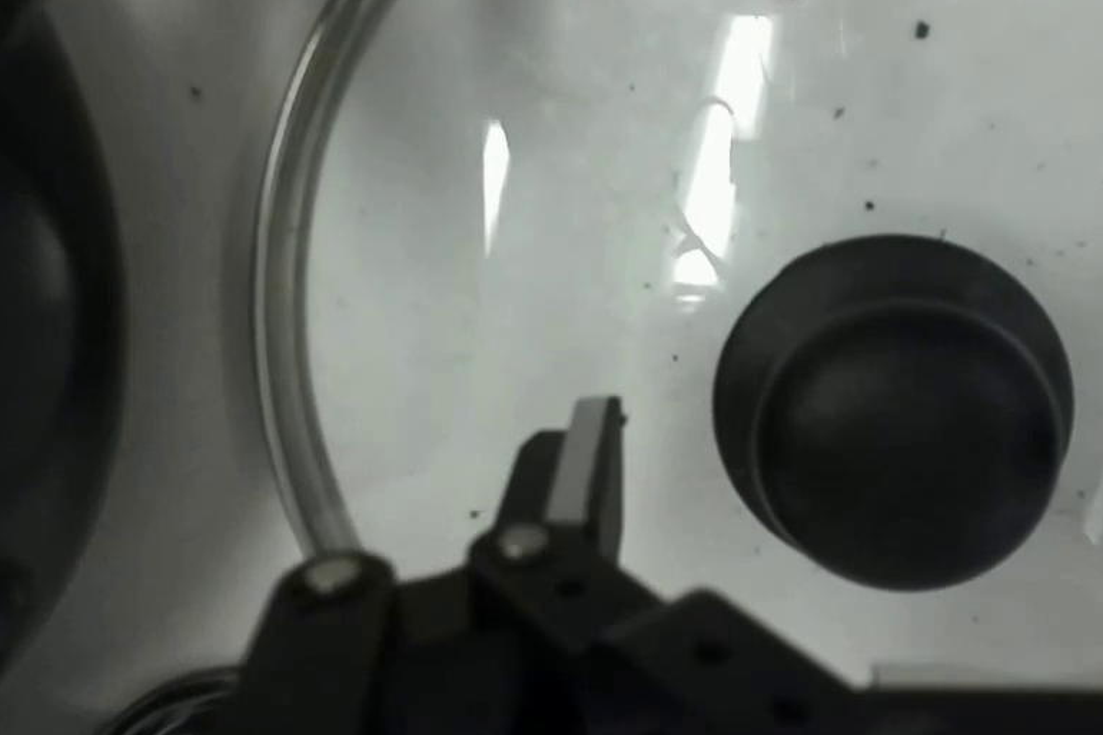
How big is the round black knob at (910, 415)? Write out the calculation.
Actual span ≈ 6.6 cm
Edge pixels: (747, 307), (1046, 506)
Span in the image = √((1046 - 747)² + (506 - 307)²) = 359 px
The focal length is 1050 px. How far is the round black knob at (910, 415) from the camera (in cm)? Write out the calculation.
Depth = focal length × actual span / span in the image = 1050 × 6.6 / 359 = 19.3 cm
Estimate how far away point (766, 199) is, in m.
0.208
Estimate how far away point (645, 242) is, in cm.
21.2
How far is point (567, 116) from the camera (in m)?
0.207
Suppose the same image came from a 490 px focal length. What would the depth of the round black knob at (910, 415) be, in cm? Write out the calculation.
Depth = focal length × actual span / span in the image = 490 × 6.6 / 359 = 9.0 cm
